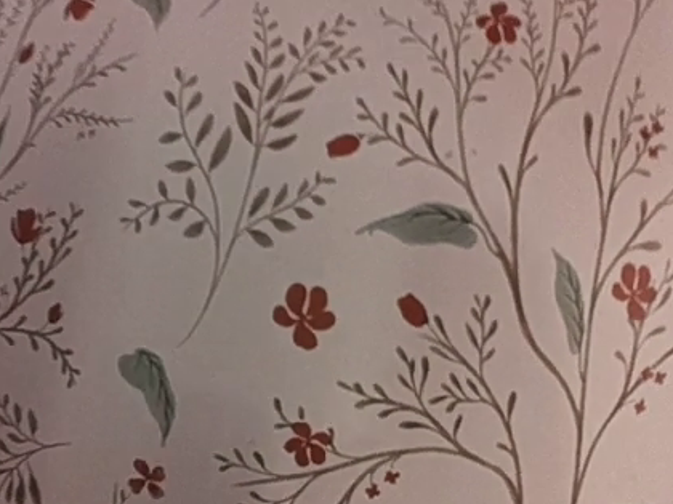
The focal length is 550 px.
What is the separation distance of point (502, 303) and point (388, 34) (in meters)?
0.084

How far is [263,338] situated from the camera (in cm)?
14.7

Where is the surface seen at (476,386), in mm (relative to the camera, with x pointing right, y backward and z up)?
(39, -143, -36)

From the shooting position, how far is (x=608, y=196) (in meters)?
0.146

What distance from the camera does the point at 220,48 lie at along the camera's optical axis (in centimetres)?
15.6

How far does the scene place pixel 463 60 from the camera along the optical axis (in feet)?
0.499

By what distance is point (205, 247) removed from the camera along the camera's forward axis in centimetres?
15.0

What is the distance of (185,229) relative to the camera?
151mm

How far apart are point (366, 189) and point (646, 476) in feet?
0.395

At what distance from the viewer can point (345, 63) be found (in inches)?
6.05

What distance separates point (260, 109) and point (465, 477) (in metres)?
0.120

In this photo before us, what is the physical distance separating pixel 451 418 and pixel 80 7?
17.7cm

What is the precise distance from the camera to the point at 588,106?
5.88 inches

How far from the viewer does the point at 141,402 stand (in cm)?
14.7

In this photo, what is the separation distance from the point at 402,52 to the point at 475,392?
9.9 centimetres

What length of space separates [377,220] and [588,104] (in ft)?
0.243

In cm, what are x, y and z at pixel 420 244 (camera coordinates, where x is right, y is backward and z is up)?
(2.3, -14.8, 0.2)

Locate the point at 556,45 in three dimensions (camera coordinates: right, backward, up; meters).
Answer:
(0.068, -0.151, 0.064)
